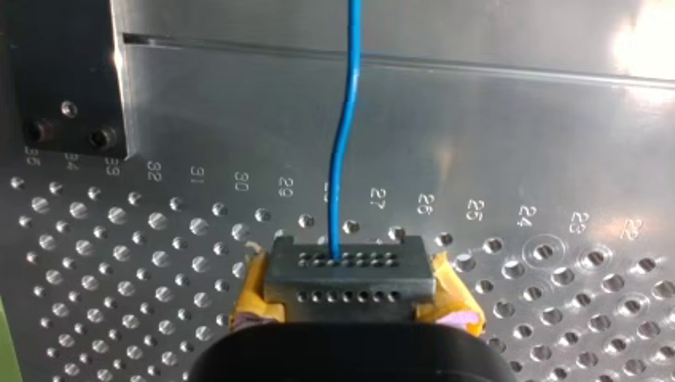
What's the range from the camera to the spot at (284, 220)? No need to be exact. 21 cm
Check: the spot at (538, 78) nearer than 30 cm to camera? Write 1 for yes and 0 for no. 1
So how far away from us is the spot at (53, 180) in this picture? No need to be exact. 22 cm
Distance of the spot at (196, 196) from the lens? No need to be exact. 22 cm
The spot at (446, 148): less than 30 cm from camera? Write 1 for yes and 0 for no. 1
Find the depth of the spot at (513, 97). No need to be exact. 18 cm
